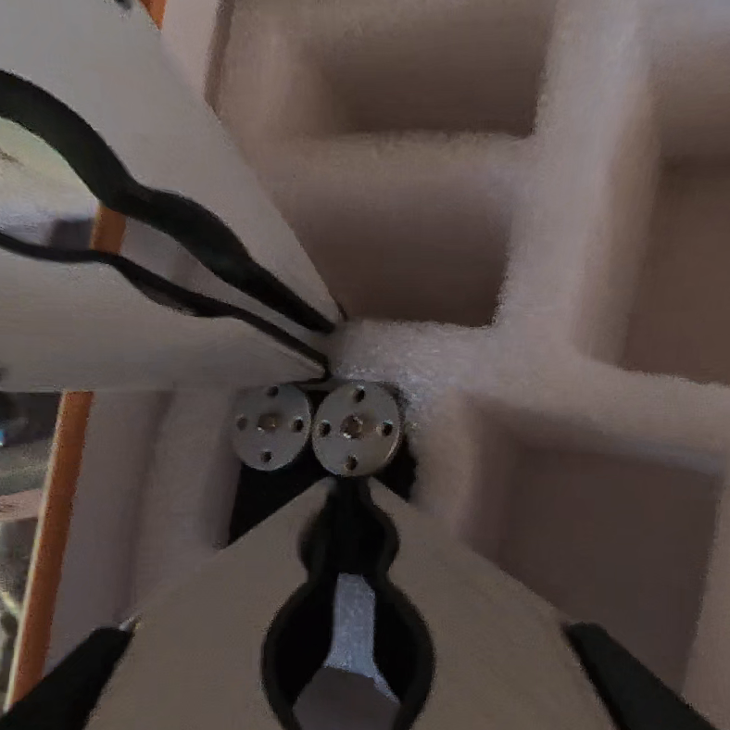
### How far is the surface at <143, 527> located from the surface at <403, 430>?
2.6 inches

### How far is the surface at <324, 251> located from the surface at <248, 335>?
1.7 inches

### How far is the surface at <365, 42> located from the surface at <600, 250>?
2.7 inches

